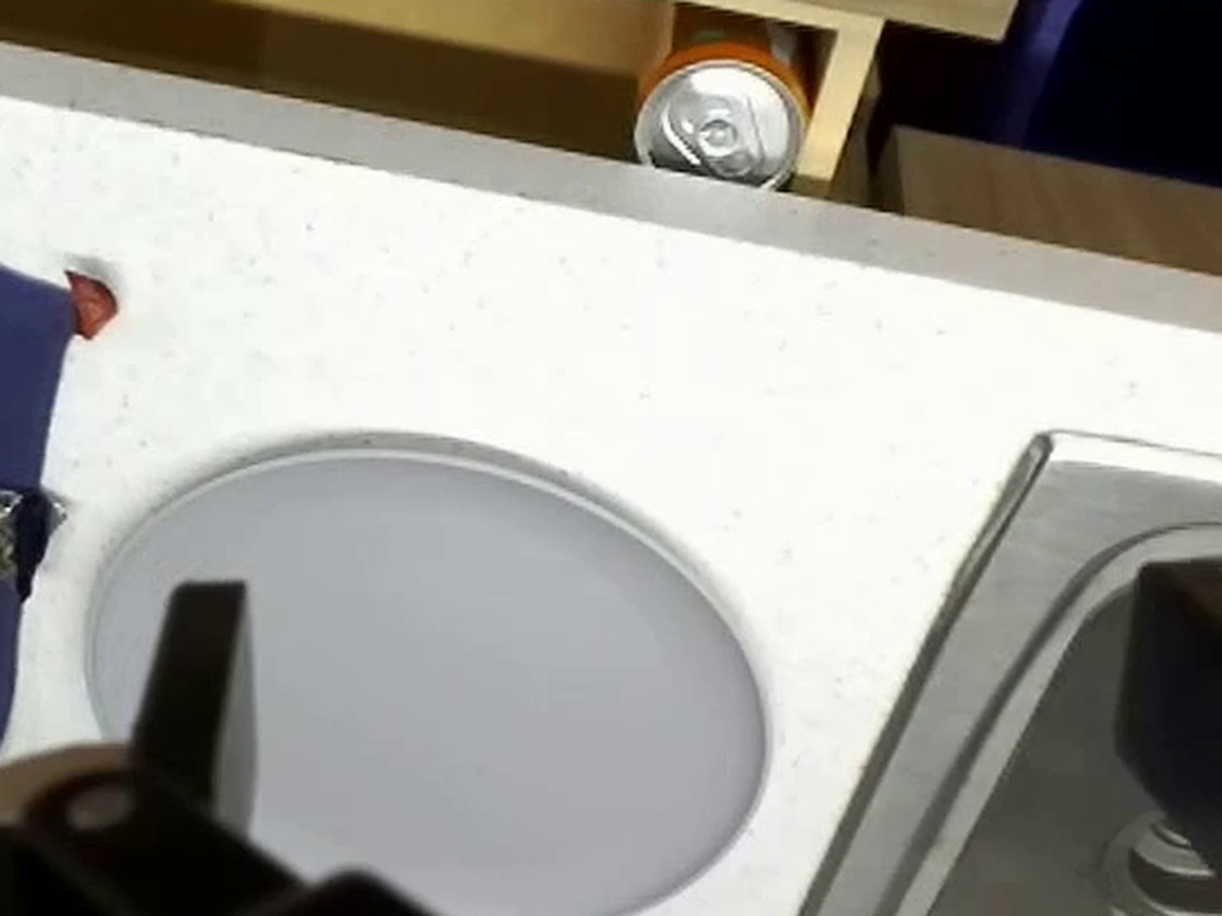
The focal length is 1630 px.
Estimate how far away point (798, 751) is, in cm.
62.0
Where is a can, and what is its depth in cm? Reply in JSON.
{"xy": [720, 94], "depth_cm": 52.4}
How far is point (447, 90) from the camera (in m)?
0.650
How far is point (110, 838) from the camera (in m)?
0.108
